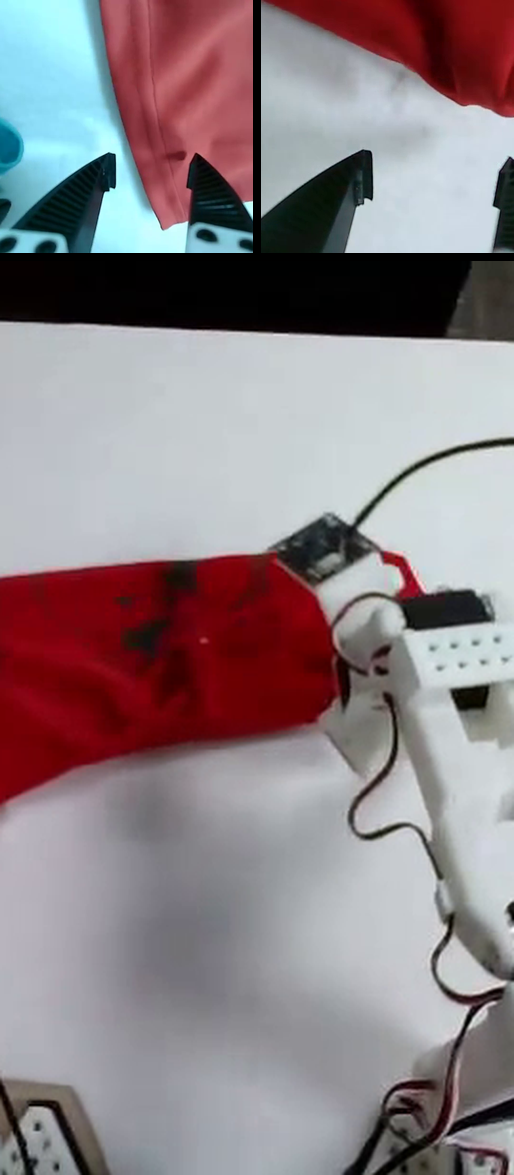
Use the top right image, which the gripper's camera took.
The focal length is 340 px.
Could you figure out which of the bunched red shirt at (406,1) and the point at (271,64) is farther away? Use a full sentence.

Looking at the bunched red shirt at (406,1) and the point at (271,64), the one further back is the point at (271,64).

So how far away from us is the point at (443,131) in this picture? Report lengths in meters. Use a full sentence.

The point at (443,131) appears at a camera distance of 0.150 meters.

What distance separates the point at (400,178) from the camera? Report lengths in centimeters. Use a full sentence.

From where the picture was taken, the point at (400,178) is about 15.9 centimeters away.

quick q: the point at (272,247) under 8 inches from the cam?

yes

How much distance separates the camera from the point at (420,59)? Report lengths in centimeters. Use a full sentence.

The point at (420,59) lies at roughly 11.0 centimeters from the camera.

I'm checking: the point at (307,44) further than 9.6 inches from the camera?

no

